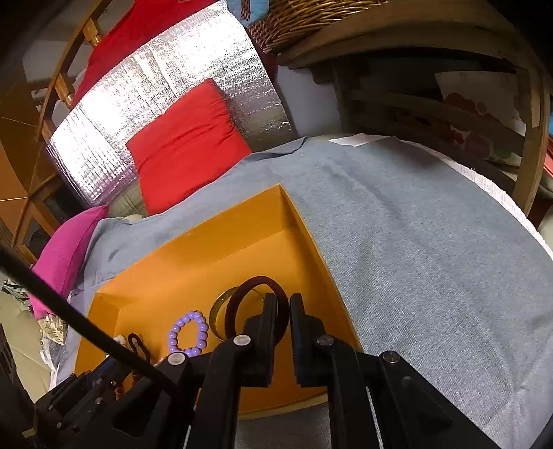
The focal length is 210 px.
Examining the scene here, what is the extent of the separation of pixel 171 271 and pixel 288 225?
0.564 feet

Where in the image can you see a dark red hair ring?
[241, 296]

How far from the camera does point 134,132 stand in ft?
1.987

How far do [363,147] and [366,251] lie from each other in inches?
9.00

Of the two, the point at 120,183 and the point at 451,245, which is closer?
the point at 451,245

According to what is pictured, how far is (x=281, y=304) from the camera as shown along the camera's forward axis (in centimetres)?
12.4

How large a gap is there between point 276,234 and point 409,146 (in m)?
0.284

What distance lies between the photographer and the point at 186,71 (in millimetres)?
521

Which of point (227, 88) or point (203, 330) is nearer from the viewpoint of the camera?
point (203, 330)

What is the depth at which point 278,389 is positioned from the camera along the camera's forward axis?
5.35 inches

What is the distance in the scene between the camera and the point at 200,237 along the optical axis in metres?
0.244

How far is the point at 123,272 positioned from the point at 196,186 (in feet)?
1.277

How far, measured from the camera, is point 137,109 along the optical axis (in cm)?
55.0

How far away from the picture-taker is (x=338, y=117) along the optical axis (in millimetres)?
780

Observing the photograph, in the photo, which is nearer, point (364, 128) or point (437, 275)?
point (437, 275)

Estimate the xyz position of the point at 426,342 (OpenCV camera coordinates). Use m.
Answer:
(0.111, 0.075, 0.119)

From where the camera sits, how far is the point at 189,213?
0.424 meters

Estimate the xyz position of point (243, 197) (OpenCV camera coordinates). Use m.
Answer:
(-0.064, -0.082, 0.374)
